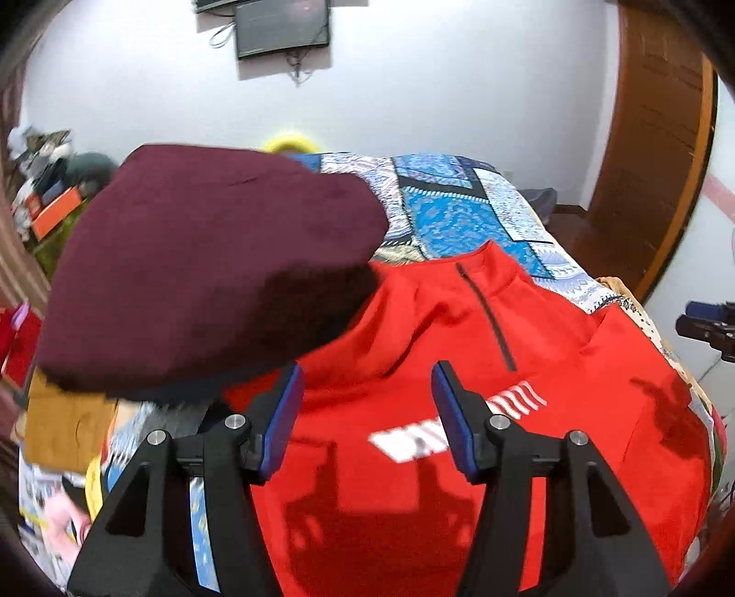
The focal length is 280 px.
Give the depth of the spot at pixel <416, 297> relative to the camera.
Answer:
28.1 centimetres.
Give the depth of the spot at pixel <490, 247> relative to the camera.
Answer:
37.0 centimetres.
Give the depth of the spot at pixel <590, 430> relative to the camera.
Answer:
19.4 centimetres.
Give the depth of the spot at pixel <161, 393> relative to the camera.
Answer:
15.0 centimetres.
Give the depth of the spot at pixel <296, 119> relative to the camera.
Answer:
105.9 centimetres.
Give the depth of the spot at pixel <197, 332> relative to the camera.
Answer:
13.3 centimetres.
